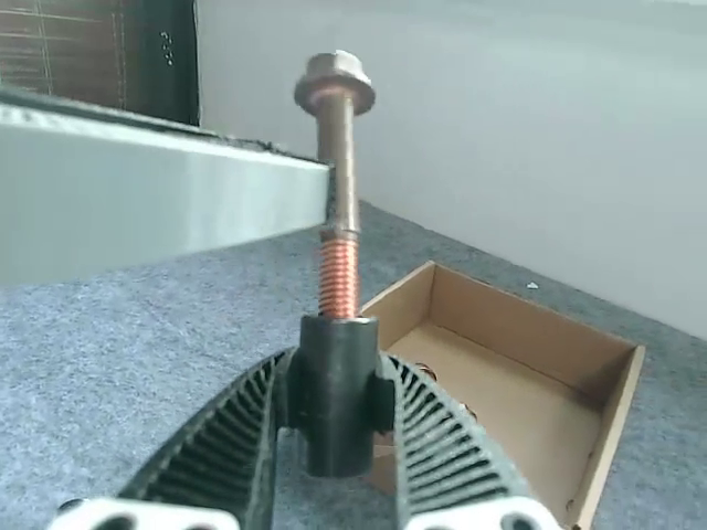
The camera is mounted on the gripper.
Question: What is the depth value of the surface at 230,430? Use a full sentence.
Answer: Judging by eye, the surface at 230,430 is 3.7 in from the camera.

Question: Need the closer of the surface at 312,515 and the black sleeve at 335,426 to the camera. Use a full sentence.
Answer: Of the surface at 312,515 and the black sleeve at 335,426, the camera is closer to the black sleeve at 335,426.

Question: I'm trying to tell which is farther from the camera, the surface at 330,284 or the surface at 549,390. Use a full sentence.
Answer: Of the surface at 330,284 and the surface at 549,390, the camera is farther from the surface at 549,390.

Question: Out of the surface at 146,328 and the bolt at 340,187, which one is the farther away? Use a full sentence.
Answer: When the surface at 146,328 and the bolt at 340,187 are compared by camera distance, the farther is the surface at 146,328.

